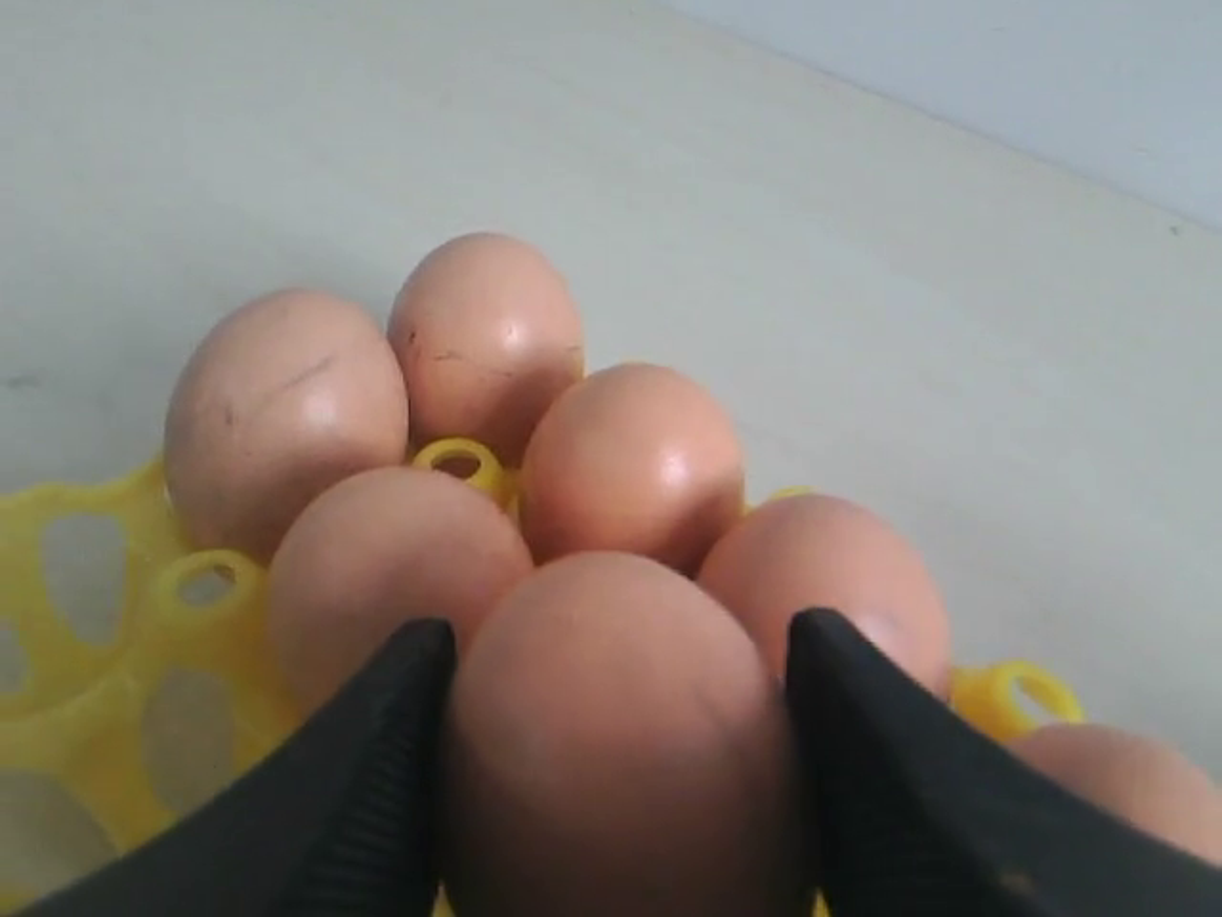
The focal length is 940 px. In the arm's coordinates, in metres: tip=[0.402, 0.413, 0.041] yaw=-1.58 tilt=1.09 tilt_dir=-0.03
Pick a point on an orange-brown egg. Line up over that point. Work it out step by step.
Orange-brown egg: pixel (611, 747)
Going straight down, the gripper lands at: (620, 684)
Gap right in the picture ≈ -0.003 m
Gap up in the picture ≈ -0.019 m
Picture right, in the arm's axes = (cos(yaw), sin(yaw)) = (cos(-1.58), sin(-1.58)) = (-0.009, -1.000)
Picture up, in the arm's axes = (-sin(yaw), cos(yaw)) = (1.000, -0.009)
Move = gap right × picture right + gap up × picture up = -0.003 × (-0.009, -1.000) + (-0.019) × (1.000, -0.009) = (-0.019, 0.003) m
Goal = tip + move = (0.402, 0.413) + (-0.019, 0.003) = (0.383, 0.416) m
Length of the move = √((-0.019)² + 0.003²) = 0.019 m
Already lined up (within 0.02 m)? 0.019 < 0.02, so yes
